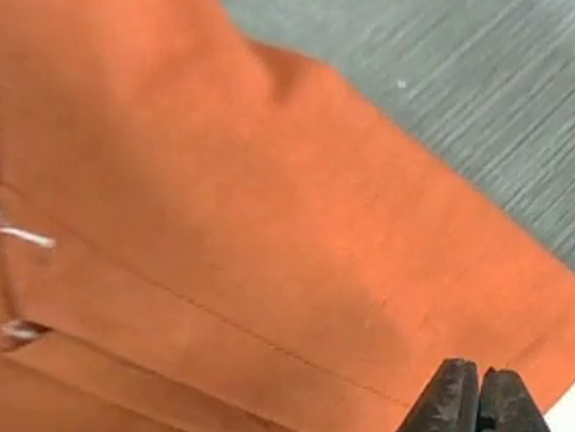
Relative to the camera, point column 549, row 265 sits at a depth of 19.4 cm.
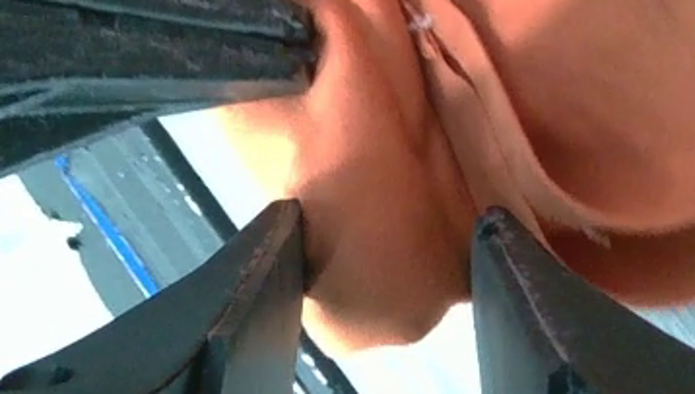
Relative to the camera, point column 356, row 0 sits at a depth of 13.6 cm.
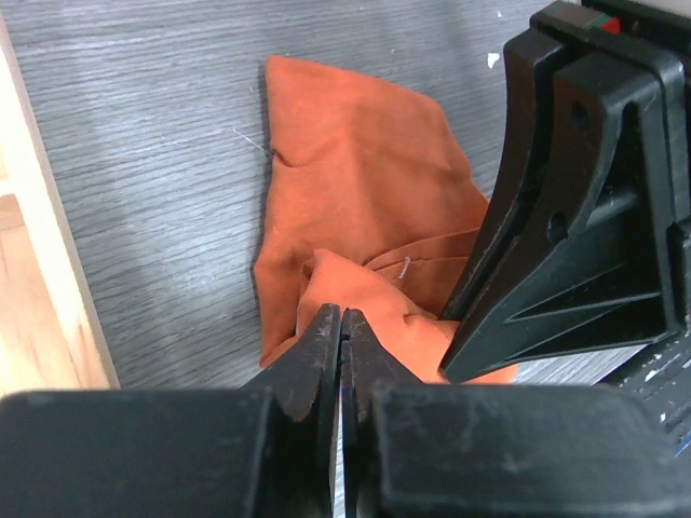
Relative to the camera, point column 687, row 179 sits at a depth of 11.7 cm.
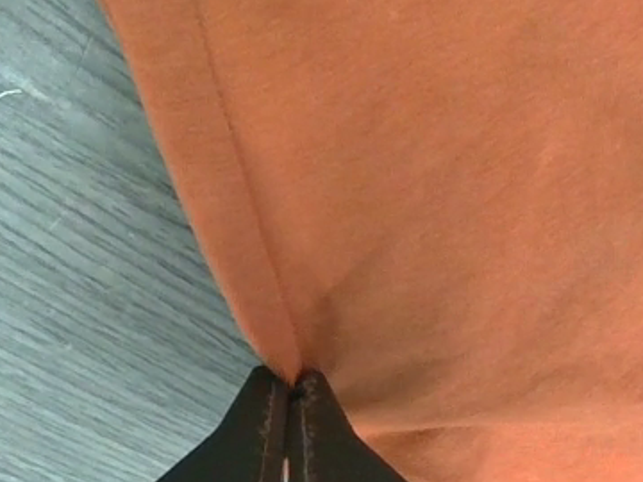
Relative to the camera, point column 463, row 190 sits at a depth of 13.0 cm.
